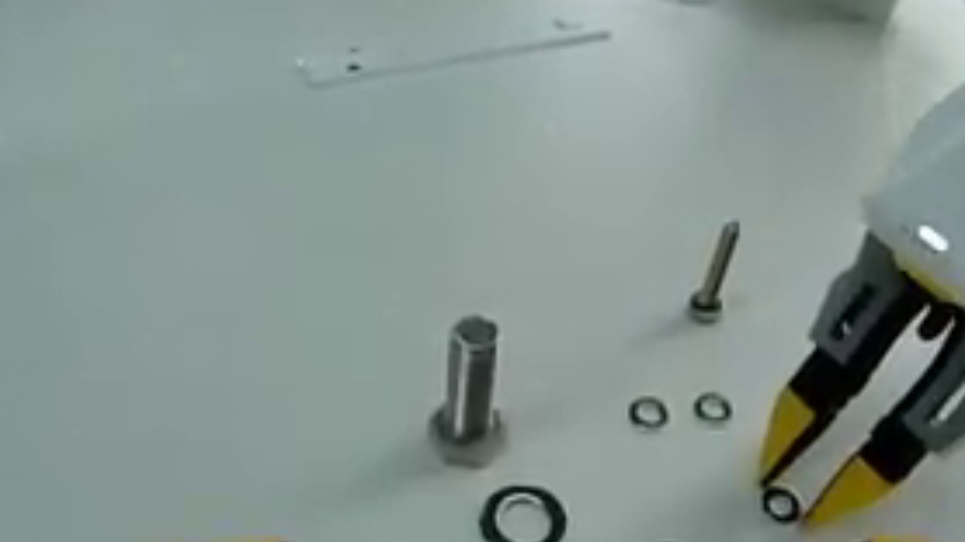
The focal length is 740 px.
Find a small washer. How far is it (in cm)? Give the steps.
Location: (543, 502)
Endpoints: (480, 522), (567, 522)
Span in the image = 567 - 480 = 87 px
True span ~ 3.5 cm
Distance = focal length * true span / span in the image = 740 * 3.5 / 87 = 29.8 cm
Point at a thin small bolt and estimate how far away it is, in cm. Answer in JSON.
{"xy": [706, 304], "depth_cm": 39.1}
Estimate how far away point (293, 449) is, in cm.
29.0
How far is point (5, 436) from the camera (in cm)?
25.6
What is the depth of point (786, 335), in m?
0.39
